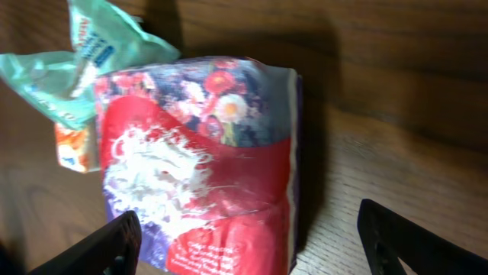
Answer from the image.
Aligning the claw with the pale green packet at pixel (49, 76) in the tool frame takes 14.5 cm left and 3.5 cm up.
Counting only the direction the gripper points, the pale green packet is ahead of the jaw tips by 11.3 cm.
